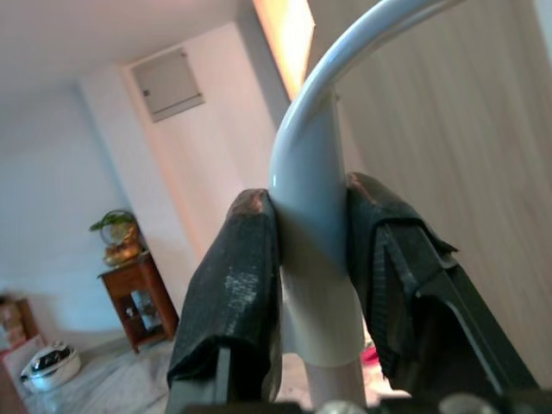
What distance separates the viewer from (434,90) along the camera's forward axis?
0.748m

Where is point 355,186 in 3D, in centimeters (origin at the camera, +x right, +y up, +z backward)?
(1.9, 0.4, -8.6)

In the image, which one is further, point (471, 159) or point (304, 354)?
point (471, 159)

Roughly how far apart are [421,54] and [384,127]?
170 mm

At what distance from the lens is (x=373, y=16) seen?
0.211 feet

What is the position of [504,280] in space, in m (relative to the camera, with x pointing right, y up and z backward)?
(0.528, -0.182, -0.804)

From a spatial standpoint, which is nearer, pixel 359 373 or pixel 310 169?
pixel 310 169

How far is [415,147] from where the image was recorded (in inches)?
29.84

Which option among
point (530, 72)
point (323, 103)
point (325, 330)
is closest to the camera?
point (323, 103)

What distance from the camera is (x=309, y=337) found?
0.095 metres

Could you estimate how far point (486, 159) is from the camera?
763 mm

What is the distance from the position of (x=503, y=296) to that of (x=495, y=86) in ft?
1.563

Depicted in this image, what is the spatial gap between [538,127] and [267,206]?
90.0cm

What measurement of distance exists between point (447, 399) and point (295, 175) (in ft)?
0.192

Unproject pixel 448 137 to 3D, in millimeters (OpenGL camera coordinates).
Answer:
(374, 141, -756)

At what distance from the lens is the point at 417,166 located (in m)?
0.764

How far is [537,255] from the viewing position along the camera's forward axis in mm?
793

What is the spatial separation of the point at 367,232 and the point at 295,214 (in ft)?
0.058

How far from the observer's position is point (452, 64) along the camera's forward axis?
0.744m

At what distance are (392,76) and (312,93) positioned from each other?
29.73 inches

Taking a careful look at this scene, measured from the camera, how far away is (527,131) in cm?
75.6

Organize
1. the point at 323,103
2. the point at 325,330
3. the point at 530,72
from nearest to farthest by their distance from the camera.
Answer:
the point at 323,103
the point at 325,330
the point at 530,72
